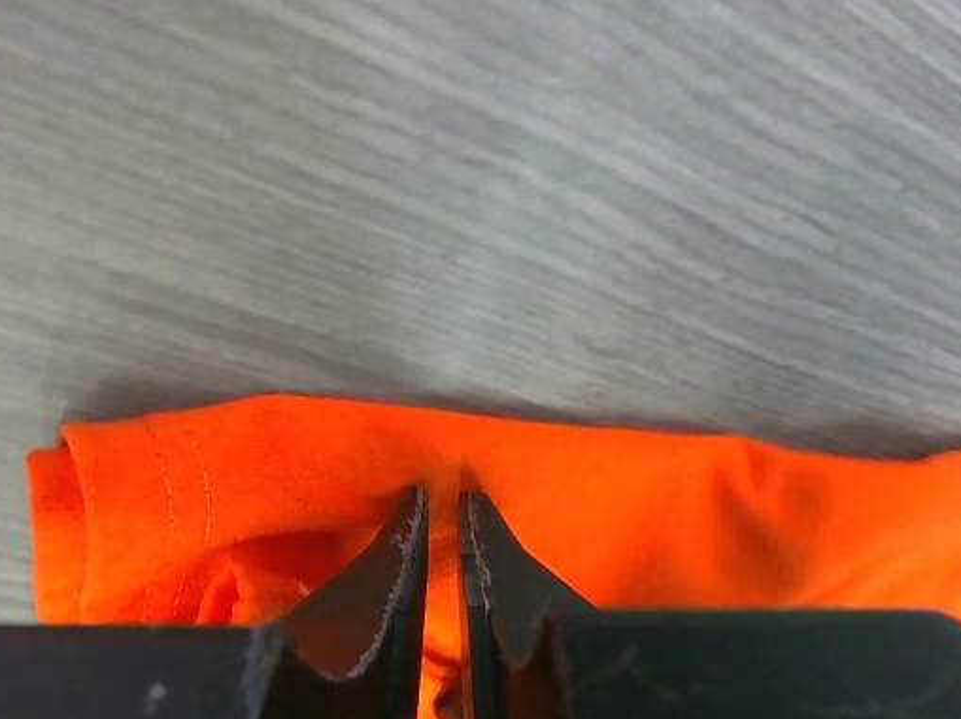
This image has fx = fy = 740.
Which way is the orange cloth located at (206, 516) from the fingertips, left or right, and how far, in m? 0.043 meters left
